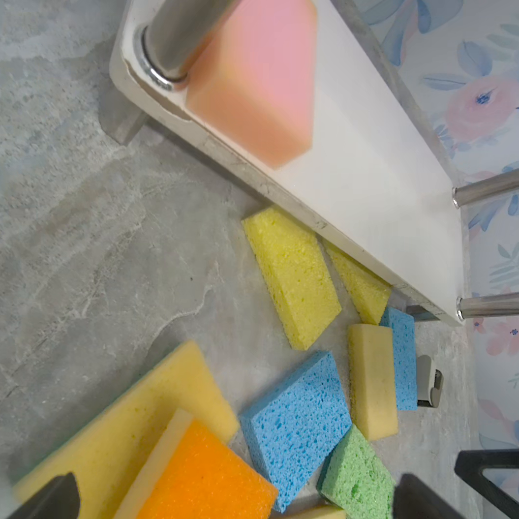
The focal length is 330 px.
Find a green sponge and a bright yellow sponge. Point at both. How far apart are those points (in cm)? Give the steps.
Green sponge: at (355, 484), depth ≈ 31.9 cm
Bright yellow sponge: at (287, 249), depth ≈ 29.4 cm
Offset across the image ≈ 22.1 cm
Depth offset = 31.9 - 29.4 = 2.5 cm
Total distance = sqrt(offset across the image^2 + depth offset^2) = sqrt(22.1^2 + 2.5^2) = 22.2 cm
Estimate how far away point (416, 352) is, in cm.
49.5
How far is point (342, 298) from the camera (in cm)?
37.5
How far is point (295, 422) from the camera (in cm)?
27.6
